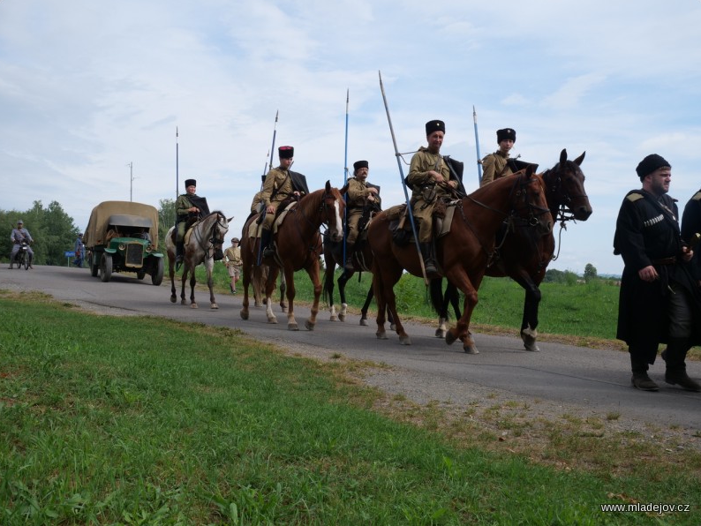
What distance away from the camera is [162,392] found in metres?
6.23

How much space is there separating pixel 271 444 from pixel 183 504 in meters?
1.08

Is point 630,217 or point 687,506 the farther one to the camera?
point 630,217

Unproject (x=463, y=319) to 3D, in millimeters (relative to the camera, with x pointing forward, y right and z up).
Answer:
(10907, 1696, -858)

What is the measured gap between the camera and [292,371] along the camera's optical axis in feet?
26.9

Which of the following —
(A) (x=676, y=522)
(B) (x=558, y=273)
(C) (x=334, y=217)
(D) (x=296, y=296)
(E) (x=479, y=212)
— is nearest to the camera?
(A) (x=676, y=522)

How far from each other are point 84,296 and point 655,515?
1763 centimetres

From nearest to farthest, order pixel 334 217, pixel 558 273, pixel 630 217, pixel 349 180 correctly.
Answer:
pixel 630 217 < pixel 334 217 < pixel 349 180 < pixel 558 273

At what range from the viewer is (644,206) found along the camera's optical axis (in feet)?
26.9

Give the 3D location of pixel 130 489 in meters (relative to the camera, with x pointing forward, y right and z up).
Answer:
(3.80, -1.16, -1.19)

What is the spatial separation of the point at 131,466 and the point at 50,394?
6.22 ft

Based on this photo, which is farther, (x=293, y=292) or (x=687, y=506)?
(x=293, y=292)

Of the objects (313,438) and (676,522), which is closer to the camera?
(676,522)

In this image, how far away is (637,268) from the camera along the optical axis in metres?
7.98

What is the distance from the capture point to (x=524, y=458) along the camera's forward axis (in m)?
5.04

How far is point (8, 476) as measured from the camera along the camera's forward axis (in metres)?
3.78

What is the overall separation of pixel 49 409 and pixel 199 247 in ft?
45.0

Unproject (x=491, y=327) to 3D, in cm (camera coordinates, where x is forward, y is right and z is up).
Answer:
(1517, 295, -136)

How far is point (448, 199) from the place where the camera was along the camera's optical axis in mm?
11624

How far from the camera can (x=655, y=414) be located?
6783 mm

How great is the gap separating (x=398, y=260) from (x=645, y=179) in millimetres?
5108

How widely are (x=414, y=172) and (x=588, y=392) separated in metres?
5.11

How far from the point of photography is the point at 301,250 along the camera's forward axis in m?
14.0
